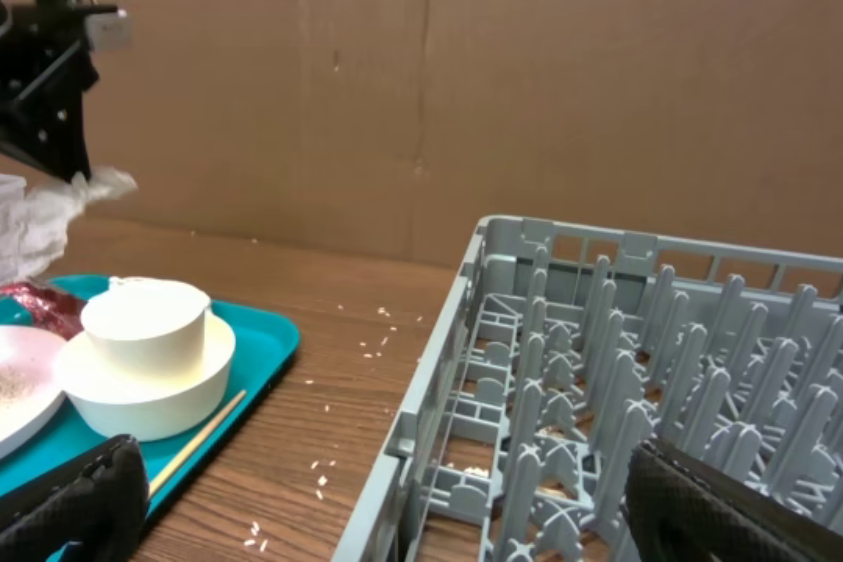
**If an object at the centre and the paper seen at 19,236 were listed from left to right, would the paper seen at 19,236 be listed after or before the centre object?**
Before.

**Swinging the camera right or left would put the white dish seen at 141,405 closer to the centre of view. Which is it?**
Left.

